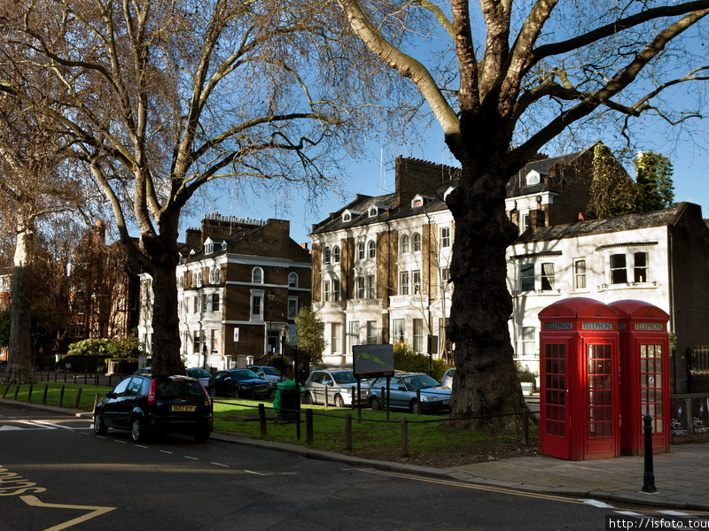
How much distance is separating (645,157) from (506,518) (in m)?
12.6

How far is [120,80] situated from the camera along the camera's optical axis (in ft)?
68.4

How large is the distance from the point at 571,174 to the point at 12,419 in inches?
1389

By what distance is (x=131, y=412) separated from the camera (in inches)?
653

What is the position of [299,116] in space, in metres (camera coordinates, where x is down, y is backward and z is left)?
(-4.98, -22.91, 1.82)

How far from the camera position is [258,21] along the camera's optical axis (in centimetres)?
1831

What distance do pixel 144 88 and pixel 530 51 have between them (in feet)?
38.3

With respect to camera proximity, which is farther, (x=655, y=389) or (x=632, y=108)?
(x=632, y=108)

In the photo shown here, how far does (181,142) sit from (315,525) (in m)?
17.0

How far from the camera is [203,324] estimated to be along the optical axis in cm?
6808

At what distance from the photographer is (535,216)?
4327cm

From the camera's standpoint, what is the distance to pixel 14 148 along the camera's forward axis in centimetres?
1632

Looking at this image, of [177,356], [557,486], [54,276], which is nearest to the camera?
[557,486]

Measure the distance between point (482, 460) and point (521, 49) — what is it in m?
8.35

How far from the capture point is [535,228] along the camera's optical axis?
4315 cm

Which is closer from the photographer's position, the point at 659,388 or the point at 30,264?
the point at 659,388

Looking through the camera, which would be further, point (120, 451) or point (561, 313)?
point (120, 451)

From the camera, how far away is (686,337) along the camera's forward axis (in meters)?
36.1

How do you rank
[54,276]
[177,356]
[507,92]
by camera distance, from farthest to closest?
[54,276] → [177,356] → [507,92]

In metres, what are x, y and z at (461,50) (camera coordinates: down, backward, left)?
(-4.63, -14.72, -2.29)

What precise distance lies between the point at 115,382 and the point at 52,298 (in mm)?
29816

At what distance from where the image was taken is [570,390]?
462 inches

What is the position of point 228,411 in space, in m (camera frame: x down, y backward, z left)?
(4.90, -23.13, 4.25)
